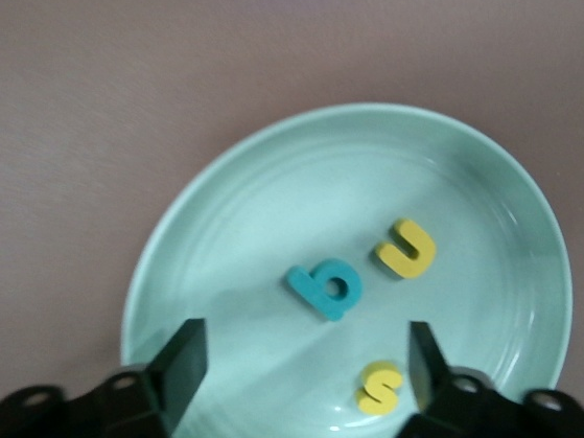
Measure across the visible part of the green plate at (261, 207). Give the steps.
True size ≈ 18.8 cm
Opposite edges: (135, 271), (569, 271)
Size in the image = 569 - 135 = 434 px
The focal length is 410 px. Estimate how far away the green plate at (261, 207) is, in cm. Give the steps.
Distance = focal length * true size / size in the image = 410 * 18.8 / 434 = 17.8 cm
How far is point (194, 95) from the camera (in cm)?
17.3
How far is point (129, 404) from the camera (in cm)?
10.2
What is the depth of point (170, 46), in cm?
16.9
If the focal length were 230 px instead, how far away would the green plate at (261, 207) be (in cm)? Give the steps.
Distance = focal length * true size / size in the image = 230 * 18.8 / 434 = 10.0 cm
